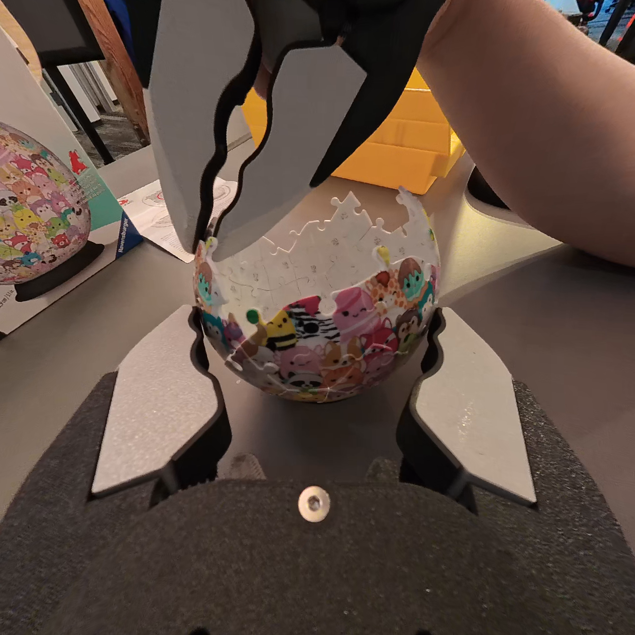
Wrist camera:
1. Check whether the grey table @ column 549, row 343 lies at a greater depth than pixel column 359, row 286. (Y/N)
Y
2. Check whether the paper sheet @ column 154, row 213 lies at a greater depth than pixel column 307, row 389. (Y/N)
Y
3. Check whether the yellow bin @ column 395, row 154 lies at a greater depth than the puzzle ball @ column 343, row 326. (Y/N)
Y
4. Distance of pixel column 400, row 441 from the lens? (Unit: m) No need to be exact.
Estimated at 0.08 m.
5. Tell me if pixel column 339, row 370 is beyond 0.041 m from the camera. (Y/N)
Y
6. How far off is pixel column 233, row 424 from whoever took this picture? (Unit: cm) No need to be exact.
Roughly 17 cm from the viewpoint.
